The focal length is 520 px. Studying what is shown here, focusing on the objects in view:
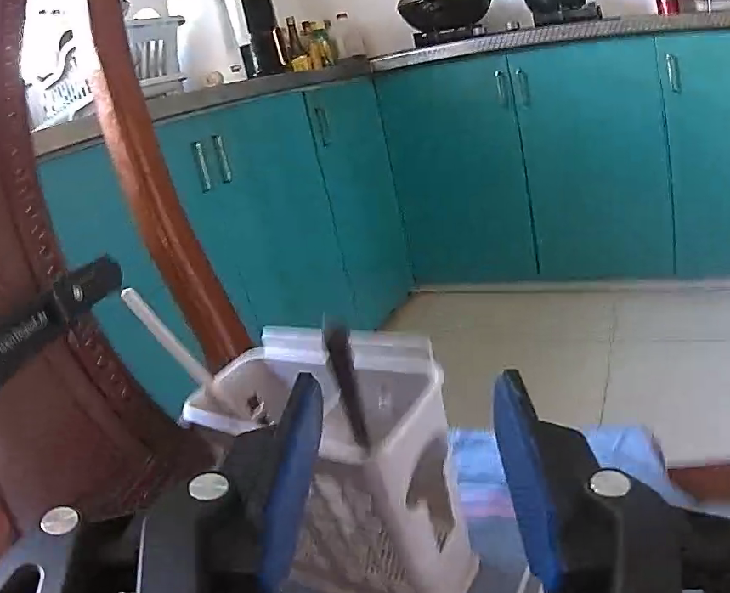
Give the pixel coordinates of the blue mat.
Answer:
[505,519]

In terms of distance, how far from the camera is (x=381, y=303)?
153.6 centimetres

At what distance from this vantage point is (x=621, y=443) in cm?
33.6

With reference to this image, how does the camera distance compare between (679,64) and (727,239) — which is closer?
(679,64)

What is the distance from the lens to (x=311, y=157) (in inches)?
48.67

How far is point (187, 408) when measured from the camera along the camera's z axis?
0.945ft

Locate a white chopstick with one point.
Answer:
(164, 341)

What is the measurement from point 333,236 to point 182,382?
581mm

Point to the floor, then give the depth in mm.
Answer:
[675, 383], 997 mm

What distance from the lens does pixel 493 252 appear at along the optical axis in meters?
1.543

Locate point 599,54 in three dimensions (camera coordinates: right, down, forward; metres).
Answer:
(0.595, -0.616, 1.142)

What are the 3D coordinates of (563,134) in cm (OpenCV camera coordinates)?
(52.8, -43.1, 128.7)

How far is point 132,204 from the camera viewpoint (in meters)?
0.380

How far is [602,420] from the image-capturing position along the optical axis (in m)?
0.976

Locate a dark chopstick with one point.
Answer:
(348, 383)

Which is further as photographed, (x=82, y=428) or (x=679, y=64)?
(x=679, y=64)

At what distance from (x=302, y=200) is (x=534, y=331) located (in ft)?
2.280

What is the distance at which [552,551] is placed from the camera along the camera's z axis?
2.64 inches

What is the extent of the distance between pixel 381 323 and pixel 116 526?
58.07 inches

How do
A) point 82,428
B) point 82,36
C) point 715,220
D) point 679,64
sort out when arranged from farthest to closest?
point 715,220
point 679,64
point 82,36
point 82,428

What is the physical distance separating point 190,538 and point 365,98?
4.914 ft

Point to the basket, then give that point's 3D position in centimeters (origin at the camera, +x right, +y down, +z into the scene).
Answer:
(369, 468), at (0.1, 7.4, 21.6)
